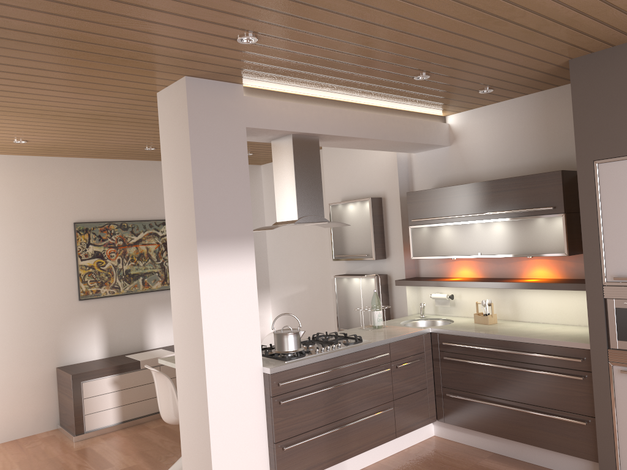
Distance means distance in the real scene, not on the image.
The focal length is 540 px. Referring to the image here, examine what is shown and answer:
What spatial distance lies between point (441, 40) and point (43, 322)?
454 cm

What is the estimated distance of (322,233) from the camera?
6.22 metres

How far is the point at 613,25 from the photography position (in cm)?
285

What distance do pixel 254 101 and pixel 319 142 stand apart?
2.09 ft

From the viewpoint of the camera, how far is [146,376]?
5409mm

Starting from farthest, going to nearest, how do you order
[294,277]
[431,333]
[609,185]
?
[294,277] > [431,333] > [609,185]

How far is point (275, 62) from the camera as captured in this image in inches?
120

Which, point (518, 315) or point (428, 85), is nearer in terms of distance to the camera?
point (428, 85)

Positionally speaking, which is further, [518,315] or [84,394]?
[84,394]

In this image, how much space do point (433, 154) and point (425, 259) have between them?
38.6 inches

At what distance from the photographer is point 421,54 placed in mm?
3107

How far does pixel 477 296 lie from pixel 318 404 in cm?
186

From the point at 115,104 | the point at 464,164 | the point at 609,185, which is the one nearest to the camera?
the point at 609,185

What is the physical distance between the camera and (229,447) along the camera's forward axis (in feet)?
10.7

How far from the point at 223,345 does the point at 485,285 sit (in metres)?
2.17

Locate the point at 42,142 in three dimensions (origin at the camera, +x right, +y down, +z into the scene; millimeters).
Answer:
(-2378, -809, 4766)

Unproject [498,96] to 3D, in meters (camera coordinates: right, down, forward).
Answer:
(1.45, -1.08, 4.24)

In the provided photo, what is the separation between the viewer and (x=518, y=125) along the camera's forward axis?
4324 millimetres

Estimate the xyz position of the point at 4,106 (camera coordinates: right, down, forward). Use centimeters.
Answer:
(-202, -84, 355)

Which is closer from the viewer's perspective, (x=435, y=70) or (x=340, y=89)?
(x=435, y=70)

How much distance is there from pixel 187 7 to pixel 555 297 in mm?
3359

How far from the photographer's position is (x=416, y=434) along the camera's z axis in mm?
4335

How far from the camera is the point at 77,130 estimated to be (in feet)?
14.4
